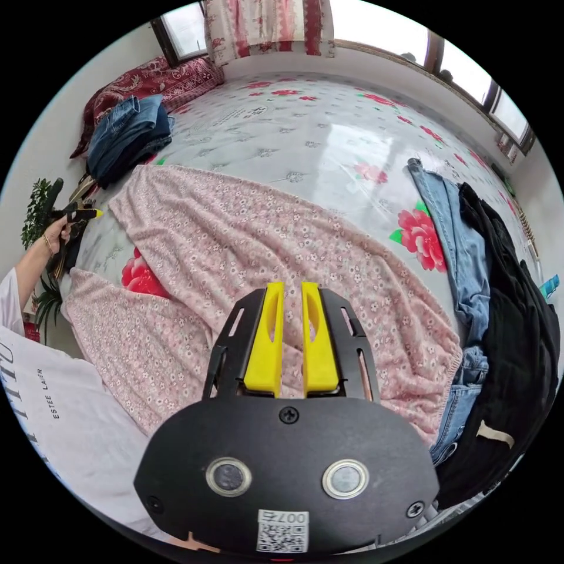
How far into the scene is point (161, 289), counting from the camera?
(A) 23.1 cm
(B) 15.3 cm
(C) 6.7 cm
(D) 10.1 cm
A
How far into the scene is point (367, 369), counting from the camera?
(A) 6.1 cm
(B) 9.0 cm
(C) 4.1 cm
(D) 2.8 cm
A
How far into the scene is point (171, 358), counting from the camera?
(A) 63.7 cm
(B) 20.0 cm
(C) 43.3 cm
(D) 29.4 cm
B
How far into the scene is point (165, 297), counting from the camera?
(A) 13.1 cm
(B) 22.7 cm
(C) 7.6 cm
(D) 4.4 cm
B
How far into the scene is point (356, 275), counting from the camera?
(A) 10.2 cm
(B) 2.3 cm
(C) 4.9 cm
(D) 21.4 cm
D
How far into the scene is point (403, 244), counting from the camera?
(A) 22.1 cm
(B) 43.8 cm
A
